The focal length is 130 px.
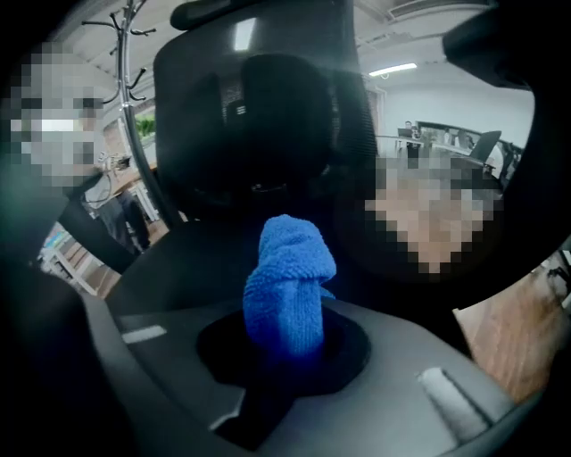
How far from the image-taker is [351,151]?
0.191 meters

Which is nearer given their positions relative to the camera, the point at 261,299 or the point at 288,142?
the point at 261,299

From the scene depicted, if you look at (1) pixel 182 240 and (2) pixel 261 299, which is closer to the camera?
(2) pixel 261 299

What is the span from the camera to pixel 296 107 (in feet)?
0.527

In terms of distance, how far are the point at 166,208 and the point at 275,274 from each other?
59.5 centimetres

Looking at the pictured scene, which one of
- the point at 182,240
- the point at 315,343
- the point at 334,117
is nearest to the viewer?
the point at 315,343

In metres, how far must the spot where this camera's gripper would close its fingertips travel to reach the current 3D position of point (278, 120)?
0.224

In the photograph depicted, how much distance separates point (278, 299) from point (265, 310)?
0.010m

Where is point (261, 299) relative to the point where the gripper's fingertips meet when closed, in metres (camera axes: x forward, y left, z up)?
(-0.041, 0.007, 0.014)

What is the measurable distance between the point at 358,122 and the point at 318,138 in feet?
0.223

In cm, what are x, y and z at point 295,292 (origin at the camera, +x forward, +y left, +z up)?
(6.6, -0.4, -3.4)

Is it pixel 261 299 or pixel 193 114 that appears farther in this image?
pixel 193 114

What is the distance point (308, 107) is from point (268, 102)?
0.194 ft

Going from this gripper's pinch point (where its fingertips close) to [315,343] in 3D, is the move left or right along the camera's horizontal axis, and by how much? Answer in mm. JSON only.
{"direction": "right", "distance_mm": 23}

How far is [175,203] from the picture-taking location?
28.6 centimetres

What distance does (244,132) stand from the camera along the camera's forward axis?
18.4 cm

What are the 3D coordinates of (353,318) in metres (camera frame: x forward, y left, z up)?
(0.061, -0.036, -0.050)

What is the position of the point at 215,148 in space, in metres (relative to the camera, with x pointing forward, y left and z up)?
(0.198, 0.125, 0.134)

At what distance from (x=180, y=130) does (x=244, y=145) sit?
5.39 inches

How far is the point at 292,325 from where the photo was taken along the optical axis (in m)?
0.061

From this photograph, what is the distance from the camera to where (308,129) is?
18.0 centimetres

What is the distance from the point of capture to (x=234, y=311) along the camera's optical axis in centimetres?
6.7

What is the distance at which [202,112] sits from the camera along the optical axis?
6.67 inches

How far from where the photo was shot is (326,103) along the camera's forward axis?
0.504 feet

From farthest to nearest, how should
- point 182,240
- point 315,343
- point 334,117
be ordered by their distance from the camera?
point 182,240, point 334,117, point 315,343

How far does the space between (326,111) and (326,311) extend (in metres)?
0.241

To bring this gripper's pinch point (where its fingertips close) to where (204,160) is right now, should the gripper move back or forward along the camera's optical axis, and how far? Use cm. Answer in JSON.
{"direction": "forward", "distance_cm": 10.3}
